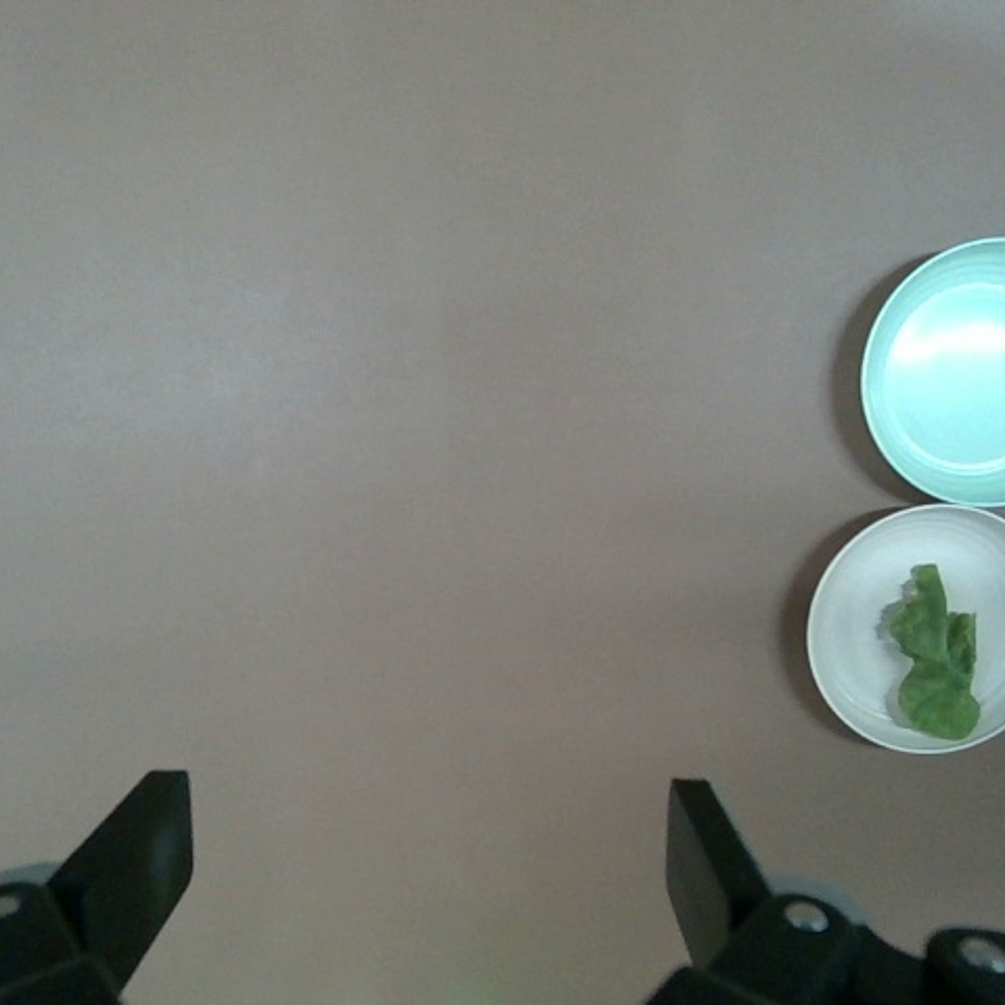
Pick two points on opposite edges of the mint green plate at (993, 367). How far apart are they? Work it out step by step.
Physical span ~ 19.8 cm
Edges: (994, 239), (994, 505)
Apparent span = 505 - 239 = 266 px
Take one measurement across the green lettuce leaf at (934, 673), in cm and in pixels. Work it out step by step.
Physical span ~ 13.5 cm
Edges: (929, 566), (937, 735)
Apparent span = sqrt((937 - 929)**2 + (735 - 566)**2) = 169 px
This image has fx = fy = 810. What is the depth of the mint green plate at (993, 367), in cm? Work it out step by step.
Depth = focal length * physical span / apparent span = 810 * 19.8 / 266 = 60.3 cm
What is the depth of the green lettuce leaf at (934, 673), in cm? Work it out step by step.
Depth = focal length * physical span / apparent span = 810 * 13.5 / 169 = 64.7 cm
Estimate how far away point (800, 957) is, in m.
0.097
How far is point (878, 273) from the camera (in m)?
0.617
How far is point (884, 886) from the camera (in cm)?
67.5
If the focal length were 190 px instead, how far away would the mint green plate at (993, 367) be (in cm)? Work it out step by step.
Depth = focal length * physical span / apparent span = 190 * 19.8 / 266 = 14.1 cm
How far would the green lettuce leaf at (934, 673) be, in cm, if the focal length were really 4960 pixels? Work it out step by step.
Depth = focal length * physical span / apparent span = 4960 * 13.5 / 169 = 396.2 cm
